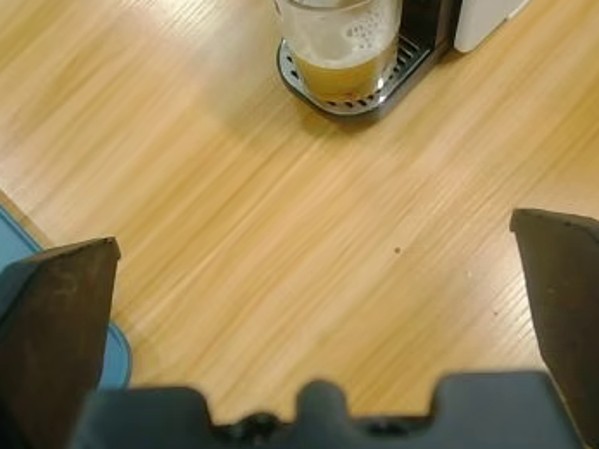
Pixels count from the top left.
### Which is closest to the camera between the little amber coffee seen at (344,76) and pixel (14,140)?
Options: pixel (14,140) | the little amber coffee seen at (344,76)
the little amber coffee seen at (344,76)

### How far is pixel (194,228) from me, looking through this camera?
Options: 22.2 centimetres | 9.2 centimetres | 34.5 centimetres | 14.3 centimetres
34.5 centimetres

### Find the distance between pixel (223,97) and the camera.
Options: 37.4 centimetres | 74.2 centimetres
37.4 centimetres

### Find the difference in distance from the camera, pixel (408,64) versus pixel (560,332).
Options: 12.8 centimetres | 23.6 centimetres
23.6 centimetres

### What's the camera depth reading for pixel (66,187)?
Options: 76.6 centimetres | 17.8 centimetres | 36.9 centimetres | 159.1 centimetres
36.9 centimetres

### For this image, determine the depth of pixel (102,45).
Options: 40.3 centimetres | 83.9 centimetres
40.3 centimetres

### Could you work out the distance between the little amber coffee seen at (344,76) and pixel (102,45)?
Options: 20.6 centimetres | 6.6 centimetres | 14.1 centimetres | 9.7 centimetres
20.6 centimetres

